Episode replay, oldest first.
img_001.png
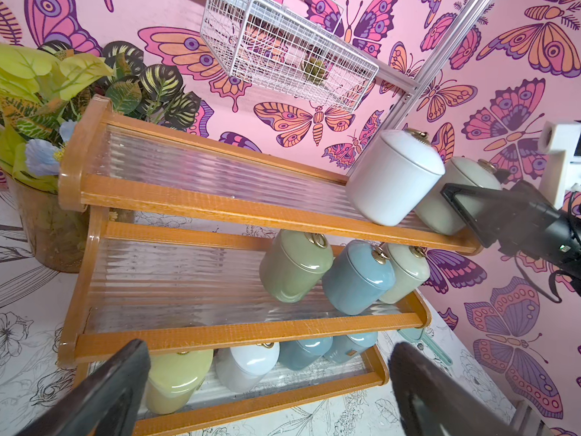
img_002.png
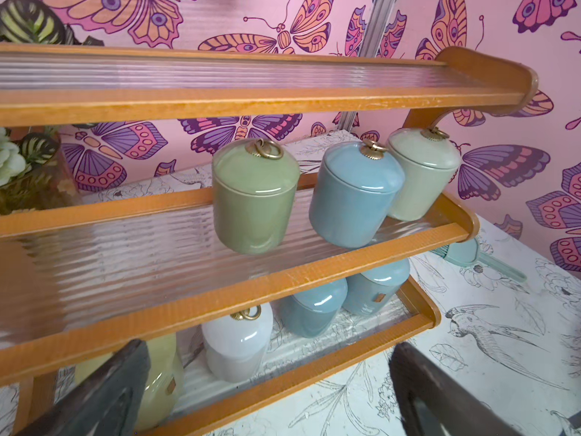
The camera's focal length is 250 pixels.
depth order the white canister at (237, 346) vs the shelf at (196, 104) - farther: white canister
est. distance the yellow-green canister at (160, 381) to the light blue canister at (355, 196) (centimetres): 22.2
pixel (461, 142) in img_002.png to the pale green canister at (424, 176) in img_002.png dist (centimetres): 50.5
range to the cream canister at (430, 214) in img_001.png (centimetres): 35.2
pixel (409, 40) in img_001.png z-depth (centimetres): 68.2
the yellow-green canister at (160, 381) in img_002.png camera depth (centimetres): 20.5
